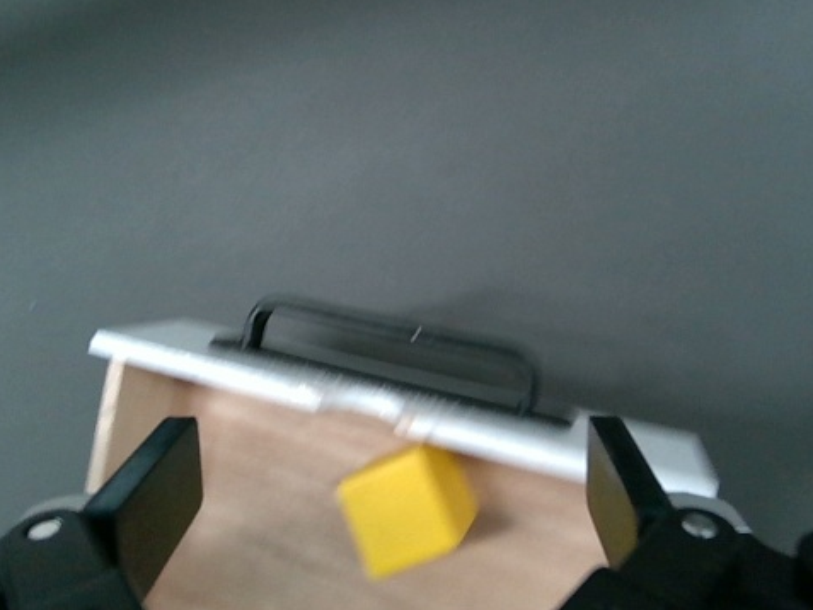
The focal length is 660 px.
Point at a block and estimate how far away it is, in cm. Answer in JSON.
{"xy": [409, 512], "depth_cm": 33.4}
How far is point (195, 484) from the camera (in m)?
0.149
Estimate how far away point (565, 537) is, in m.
0.348
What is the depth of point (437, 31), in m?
0.481
